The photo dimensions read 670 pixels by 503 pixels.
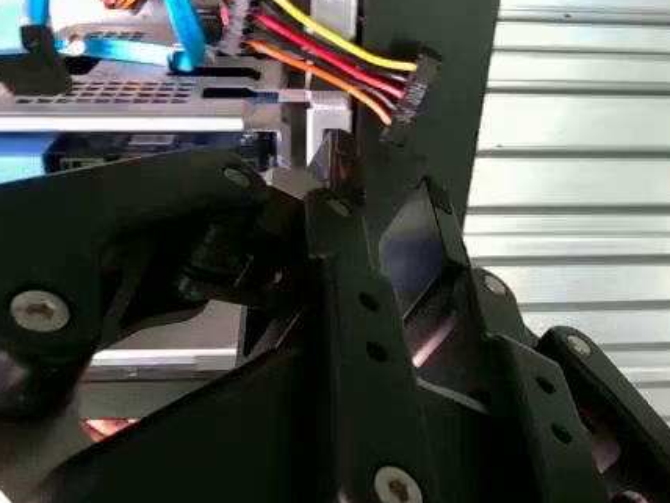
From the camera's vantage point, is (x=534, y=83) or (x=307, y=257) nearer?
(x=307, y=257)

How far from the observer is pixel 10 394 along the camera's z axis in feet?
0.216

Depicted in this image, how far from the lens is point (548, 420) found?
3.42 inches

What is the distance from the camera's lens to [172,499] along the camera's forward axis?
0.062 meters

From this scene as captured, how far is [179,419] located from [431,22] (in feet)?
0.413

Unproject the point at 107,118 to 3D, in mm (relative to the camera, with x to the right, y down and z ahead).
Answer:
(-72, -42, 196)

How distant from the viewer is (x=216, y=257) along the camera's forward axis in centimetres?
10.9

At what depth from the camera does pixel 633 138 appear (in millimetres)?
377

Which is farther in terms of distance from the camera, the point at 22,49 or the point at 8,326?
the point at 22,49

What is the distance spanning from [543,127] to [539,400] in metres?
0.311

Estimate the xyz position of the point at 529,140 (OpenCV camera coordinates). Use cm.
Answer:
(11.9, -6.8, 37.4)

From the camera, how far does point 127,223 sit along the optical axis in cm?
8.9

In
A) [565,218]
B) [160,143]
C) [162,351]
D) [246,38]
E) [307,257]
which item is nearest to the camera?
[307,257]

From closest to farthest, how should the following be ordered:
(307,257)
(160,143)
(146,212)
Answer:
1. (146,212)
2. (307,257)
3. (160,143)

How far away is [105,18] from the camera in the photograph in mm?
307

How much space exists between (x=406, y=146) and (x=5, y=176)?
124mm

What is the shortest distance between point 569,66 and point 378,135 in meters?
0.224

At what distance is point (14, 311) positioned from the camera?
6.8cm

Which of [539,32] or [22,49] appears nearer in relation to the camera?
[22,49]

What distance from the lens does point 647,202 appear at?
0.403 meters

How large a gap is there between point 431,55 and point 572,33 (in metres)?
0.227

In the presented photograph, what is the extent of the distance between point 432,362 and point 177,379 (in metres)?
0.126

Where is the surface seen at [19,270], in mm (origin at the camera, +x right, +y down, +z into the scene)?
(-37, 2, 73)
